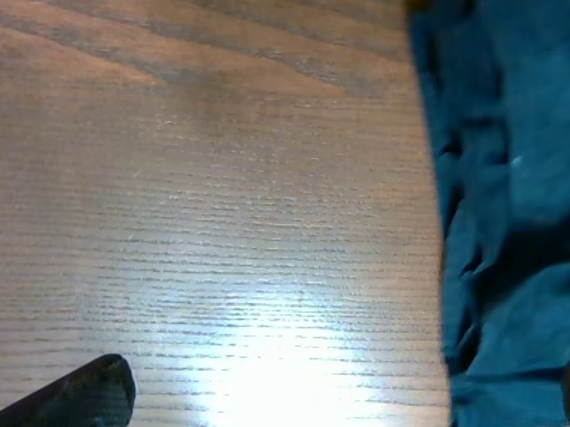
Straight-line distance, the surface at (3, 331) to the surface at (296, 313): 14cm.
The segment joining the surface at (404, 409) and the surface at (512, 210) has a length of 13cm.
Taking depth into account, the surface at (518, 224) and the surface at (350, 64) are 13cm apart.
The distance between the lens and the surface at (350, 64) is 22cm.
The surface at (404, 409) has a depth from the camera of 26cm.
